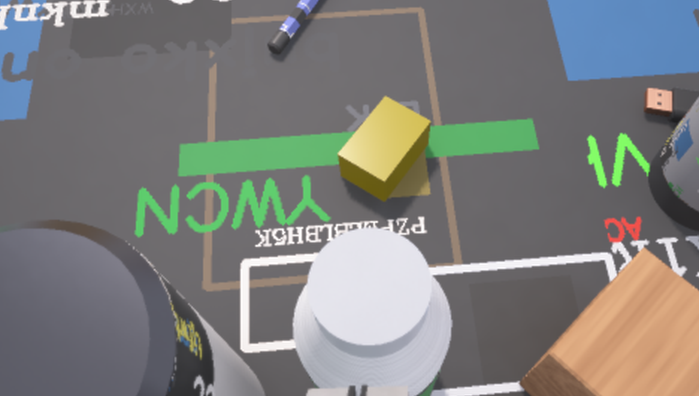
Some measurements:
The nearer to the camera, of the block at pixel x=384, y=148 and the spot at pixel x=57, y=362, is the spot at pixel x=57, y=362.
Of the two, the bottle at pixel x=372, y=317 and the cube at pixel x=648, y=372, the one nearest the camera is the bottle.
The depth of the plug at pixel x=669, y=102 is 287 mm.
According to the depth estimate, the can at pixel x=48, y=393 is 125 mm from the camera.
